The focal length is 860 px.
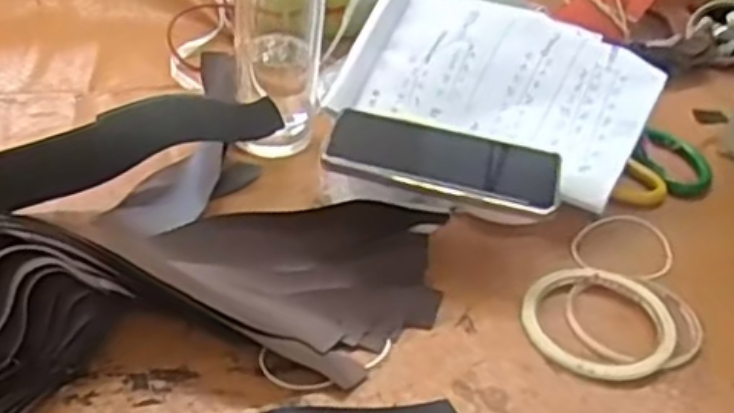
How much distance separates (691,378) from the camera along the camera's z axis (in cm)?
58.1

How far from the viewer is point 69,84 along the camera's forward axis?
0.804 m

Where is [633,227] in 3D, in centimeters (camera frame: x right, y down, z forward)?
(19.9, 1.7, 70.4)

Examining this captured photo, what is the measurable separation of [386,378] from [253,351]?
8.6 centimetres

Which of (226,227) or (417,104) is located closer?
(226,227)

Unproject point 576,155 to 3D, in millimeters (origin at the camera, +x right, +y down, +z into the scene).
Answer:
(154, -38, 685)

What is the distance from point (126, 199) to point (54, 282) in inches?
6.83

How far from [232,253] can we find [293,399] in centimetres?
12.3

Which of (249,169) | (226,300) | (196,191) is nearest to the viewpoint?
(226,300)

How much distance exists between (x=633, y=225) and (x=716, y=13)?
31.9 cm

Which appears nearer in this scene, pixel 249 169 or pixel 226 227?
pixel 226 227

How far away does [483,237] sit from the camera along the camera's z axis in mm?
671

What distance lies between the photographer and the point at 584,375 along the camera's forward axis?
56.8cm

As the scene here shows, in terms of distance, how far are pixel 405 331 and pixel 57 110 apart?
374mm

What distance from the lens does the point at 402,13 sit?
748mm

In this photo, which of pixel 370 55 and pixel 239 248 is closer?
pixel 239 248

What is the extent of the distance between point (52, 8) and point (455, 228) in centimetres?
52.6

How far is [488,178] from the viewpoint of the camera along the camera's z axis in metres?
0.639

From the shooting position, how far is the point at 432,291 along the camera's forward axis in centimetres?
60.5

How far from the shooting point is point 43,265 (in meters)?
0.481

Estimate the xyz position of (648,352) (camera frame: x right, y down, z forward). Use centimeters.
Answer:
(17.8, 9.5, 59.1)

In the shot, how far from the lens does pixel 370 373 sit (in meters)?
0.548

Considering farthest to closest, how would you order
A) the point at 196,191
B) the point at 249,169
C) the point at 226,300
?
the point at 249,169
the point at 196,191
the point at 226,300
